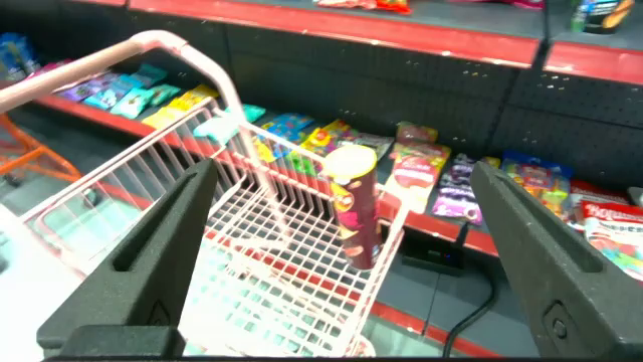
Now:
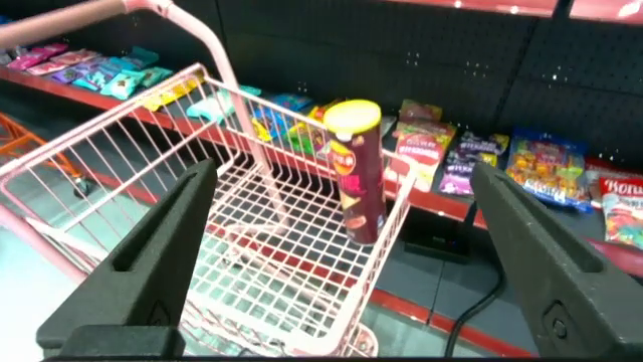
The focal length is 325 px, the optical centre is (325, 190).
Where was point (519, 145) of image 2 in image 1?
[509, 168]
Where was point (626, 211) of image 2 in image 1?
[605, 235]
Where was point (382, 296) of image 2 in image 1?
[380, 307]
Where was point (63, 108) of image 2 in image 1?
[72, 118]
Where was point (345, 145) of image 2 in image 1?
[343, 187]
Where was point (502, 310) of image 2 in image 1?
[494, 321]
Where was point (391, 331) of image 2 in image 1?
[388, 341]
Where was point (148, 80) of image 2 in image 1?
[157, 99]
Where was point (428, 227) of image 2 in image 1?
[424, 241]
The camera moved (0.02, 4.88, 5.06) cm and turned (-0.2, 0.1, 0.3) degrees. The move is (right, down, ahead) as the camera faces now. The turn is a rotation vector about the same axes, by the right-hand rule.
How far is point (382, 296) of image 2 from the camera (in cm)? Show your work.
Match in image 1: (380, 307)
Lens distortion: small
With the camera's turn undone = (380, 307) rotated by (0.2, -0.1, -0.3) degrees = (380, 305)
Shift in y = 305 - 296 = 9 px, too small to triangulate
Depth: about 100.6 cm
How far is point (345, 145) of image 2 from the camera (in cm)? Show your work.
Match in image 1: (343, 187)
Lens distortion: small
With the camera's turn undone = (343, 187) rotated by (0.2, -0.1, -0.3) degrees = (342, 186)
Shift in y = 186 - 145 = 41 px
Pixels from centre = 186 - 190 = -4 px
Depth = (focal length * move down - pixels from centre * move ahead) / shift = (325 * 4.88 - (-4) * 5.06) / 41 = (1586 - (-20.24)) / 41 = 1606.24 / 41 = 39.2 cm
